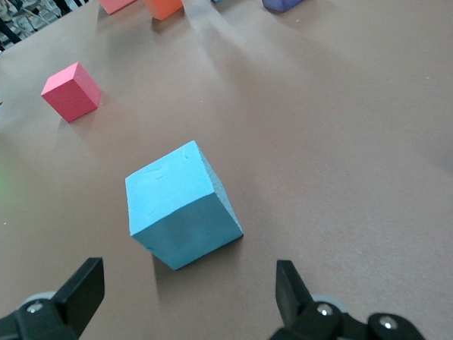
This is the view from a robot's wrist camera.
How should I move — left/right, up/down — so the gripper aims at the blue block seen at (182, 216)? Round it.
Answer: Left: 1 cm, up: 2 cm
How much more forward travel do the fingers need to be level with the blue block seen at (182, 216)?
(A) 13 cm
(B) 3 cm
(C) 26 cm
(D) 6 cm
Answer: (B)
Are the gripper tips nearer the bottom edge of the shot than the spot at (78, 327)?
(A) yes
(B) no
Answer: (B)
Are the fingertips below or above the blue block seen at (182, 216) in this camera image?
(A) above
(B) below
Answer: (B)
